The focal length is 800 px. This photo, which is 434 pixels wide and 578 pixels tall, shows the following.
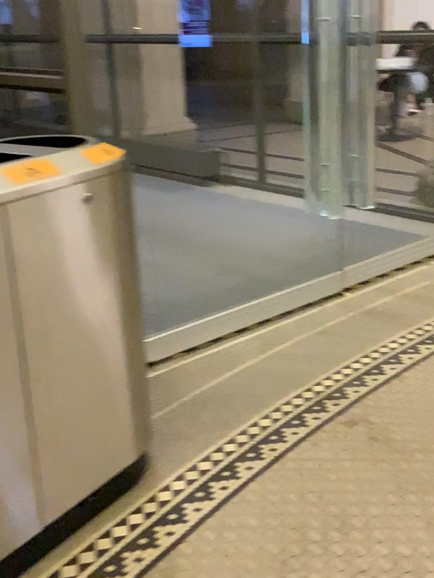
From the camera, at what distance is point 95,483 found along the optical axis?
229 centimetres

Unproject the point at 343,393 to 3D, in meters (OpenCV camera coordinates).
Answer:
(0.45, 0.37, 2.88)

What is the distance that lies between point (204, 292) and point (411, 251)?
3.96 ft

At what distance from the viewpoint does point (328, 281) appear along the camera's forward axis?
3.84 meters

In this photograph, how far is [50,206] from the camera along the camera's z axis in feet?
6.42

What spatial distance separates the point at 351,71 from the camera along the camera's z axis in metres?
3.68

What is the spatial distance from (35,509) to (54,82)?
136 centimetres

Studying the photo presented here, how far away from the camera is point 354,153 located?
3.85m

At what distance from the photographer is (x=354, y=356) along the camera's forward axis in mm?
3164

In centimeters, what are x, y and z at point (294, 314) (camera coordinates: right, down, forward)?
(35, 12, 360)

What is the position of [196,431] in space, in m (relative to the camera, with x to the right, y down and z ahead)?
(-0.07, 0.47, 2.68)

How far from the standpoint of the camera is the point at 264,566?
6.67 ft

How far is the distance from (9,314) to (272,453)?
1.02 meters

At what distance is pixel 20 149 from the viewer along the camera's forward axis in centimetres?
207

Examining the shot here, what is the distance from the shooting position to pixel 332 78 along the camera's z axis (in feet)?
12.0
